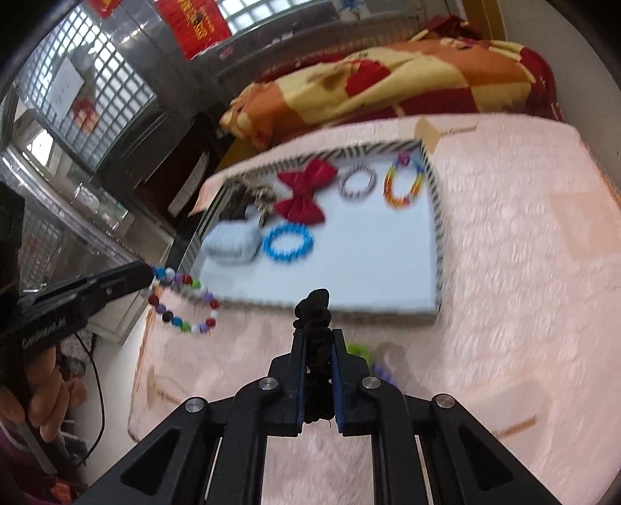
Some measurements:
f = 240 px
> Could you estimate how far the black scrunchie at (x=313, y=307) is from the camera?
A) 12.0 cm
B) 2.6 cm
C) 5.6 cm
A)
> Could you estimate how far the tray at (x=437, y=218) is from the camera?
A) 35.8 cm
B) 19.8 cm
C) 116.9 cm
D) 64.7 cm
B)
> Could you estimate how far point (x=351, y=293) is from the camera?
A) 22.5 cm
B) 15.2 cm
A)
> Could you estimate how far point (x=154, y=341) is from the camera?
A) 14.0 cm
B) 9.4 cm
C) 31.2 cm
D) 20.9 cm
C)
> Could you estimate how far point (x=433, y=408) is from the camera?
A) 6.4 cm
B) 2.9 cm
A)
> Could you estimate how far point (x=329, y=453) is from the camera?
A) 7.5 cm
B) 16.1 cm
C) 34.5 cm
B)
